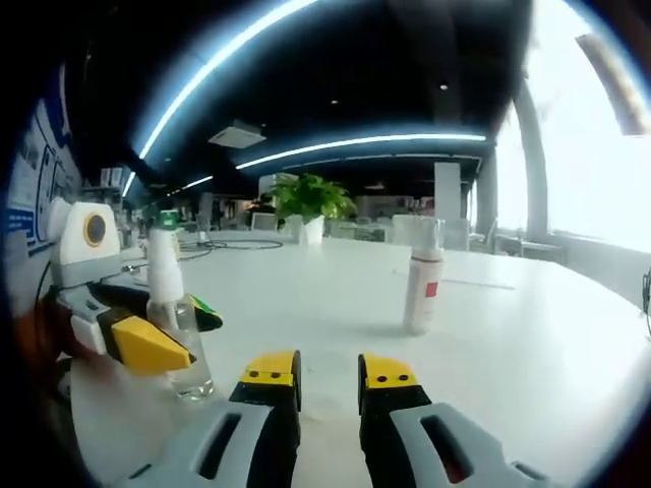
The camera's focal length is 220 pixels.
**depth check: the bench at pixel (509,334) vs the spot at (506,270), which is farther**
spot at (506,270)

